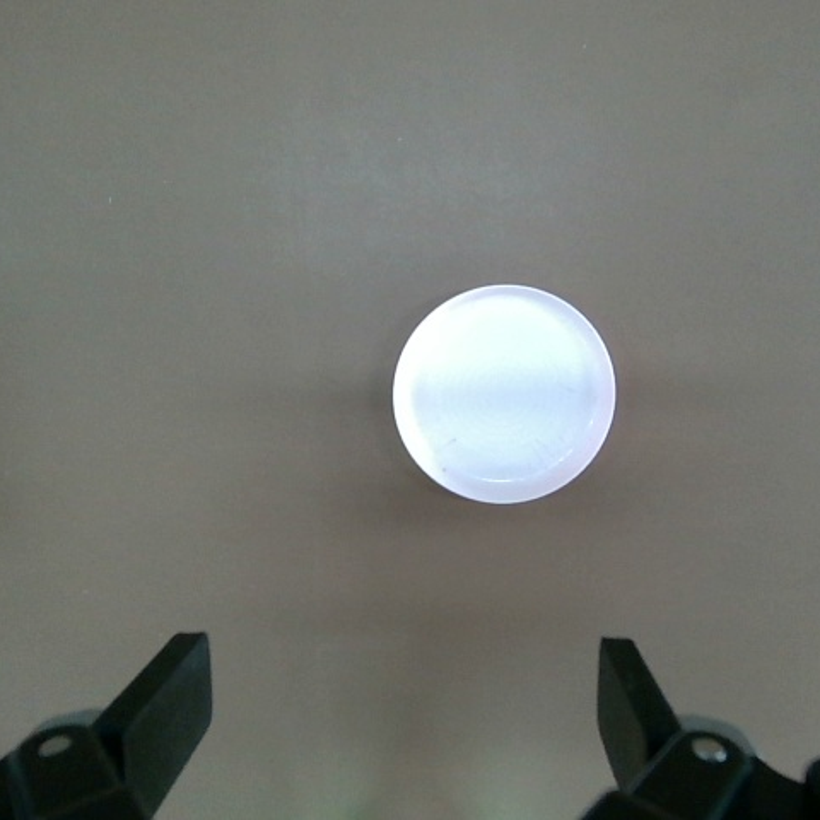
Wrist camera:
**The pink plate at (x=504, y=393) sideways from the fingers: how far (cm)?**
5.8 centimetres to the right.

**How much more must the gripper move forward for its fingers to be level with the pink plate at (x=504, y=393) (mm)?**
407 millimetres.

